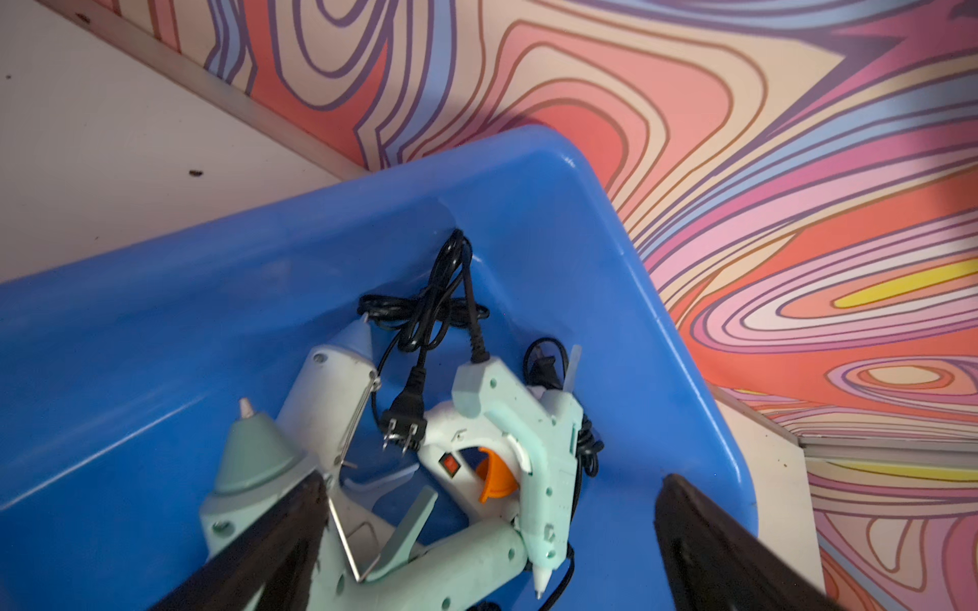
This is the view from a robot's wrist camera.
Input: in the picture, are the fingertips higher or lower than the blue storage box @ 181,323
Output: In the picture, the fingertips appear lower than the blue storage box @ 181,323.
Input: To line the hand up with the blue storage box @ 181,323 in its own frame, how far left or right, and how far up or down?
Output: In gripper coordinates, pointing the fingers straight at the blue storage box @ 181,323 calls for a shift of 0.114 m to the left and 0.024 m up.
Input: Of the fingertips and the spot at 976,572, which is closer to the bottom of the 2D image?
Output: The spot at 976,572 is closer to the bottom edge than the fingertips.
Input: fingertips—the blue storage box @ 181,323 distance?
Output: Around 0.125 m to the blue storage box @ 181,323.
